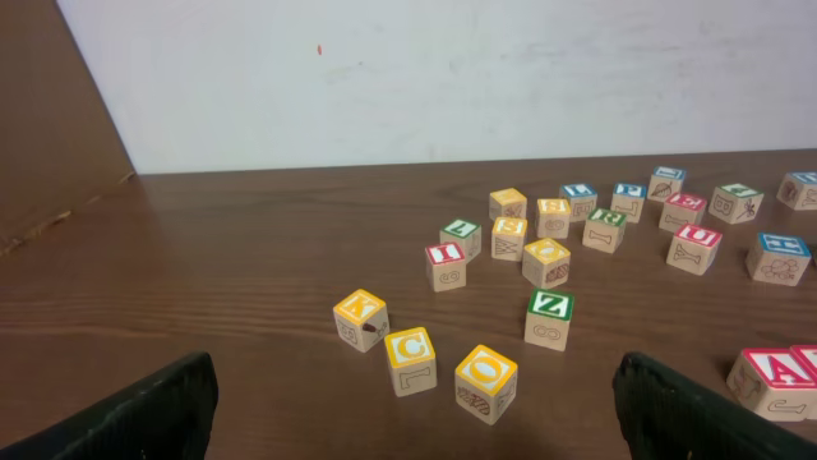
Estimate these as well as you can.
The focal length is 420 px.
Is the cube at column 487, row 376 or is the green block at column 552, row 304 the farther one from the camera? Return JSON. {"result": "green block"}
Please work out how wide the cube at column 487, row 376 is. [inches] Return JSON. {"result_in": 1.5}
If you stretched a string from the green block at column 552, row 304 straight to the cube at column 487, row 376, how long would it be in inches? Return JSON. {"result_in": 3.2}
